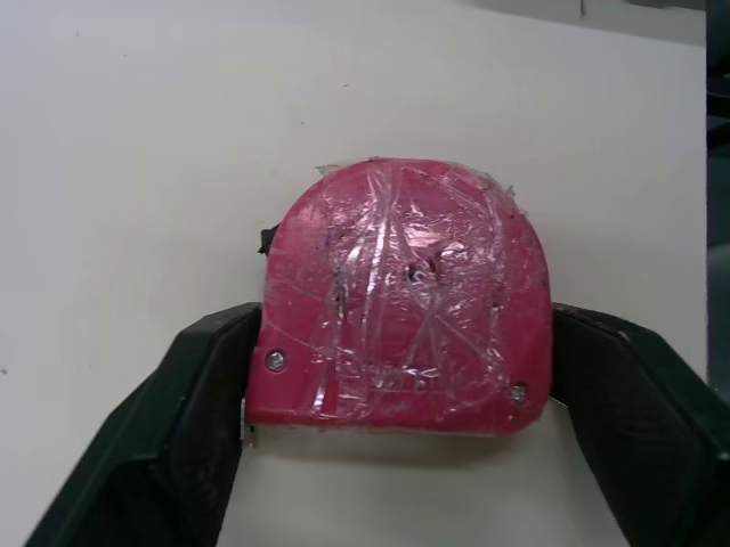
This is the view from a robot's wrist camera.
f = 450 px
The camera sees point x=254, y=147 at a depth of 112 mm.
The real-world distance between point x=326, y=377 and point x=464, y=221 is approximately 41 mm.
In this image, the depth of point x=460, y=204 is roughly 91 mm.
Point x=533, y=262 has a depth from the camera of 87 mm.
